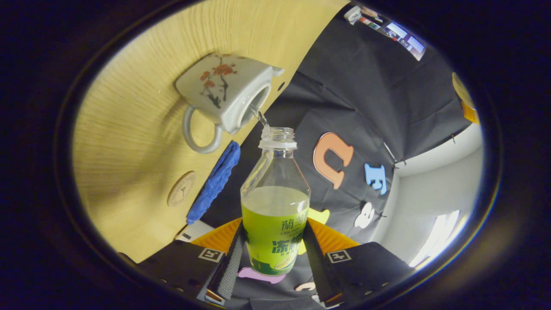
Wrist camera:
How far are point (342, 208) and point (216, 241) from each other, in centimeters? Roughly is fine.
92cm
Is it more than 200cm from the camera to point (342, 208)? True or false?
false
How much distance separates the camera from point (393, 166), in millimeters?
1136mm
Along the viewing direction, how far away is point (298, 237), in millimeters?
107mm
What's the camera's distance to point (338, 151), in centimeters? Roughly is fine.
85cm
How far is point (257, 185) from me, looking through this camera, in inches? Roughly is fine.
4in
